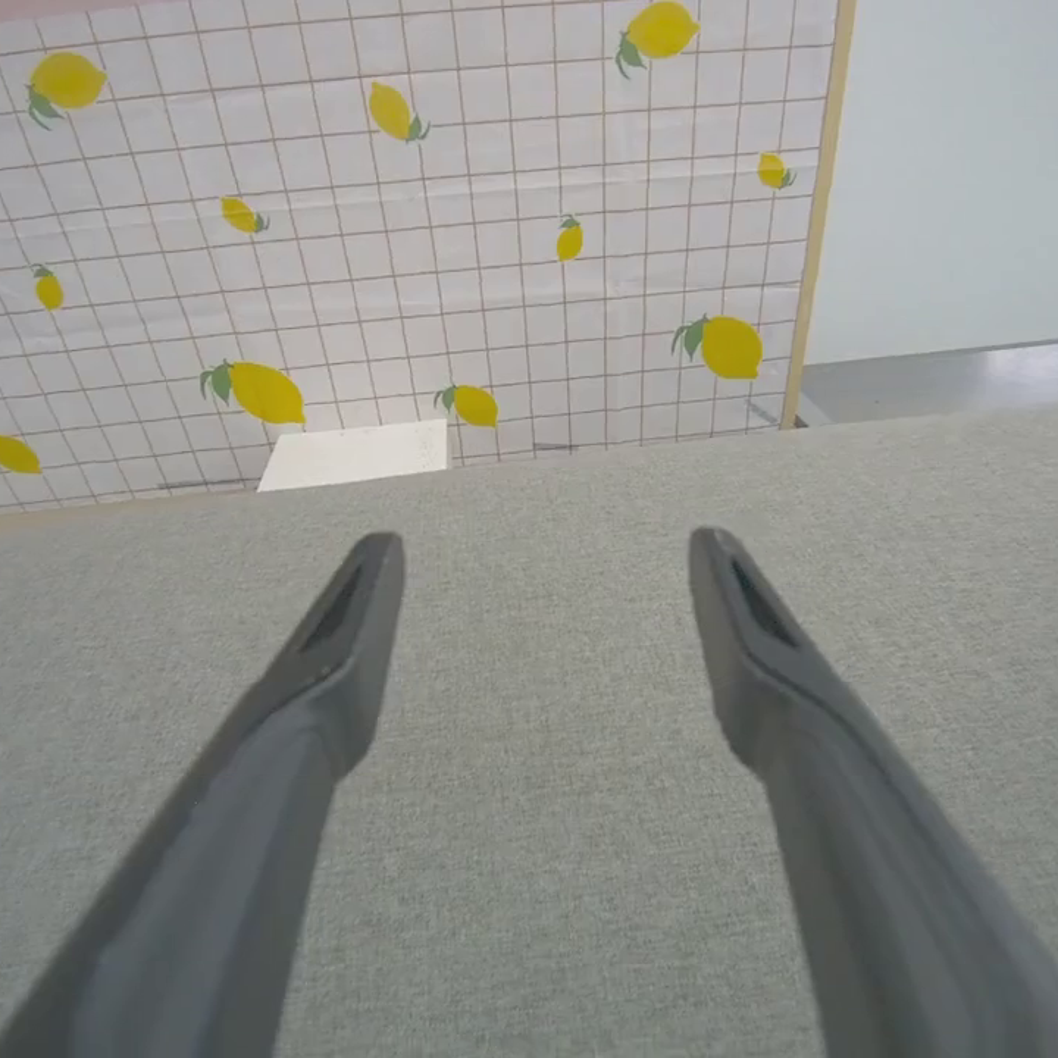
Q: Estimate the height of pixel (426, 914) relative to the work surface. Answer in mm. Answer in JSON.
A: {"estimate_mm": 0}
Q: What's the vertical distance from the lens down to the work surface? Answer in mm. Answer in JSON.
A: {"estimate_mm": 210}
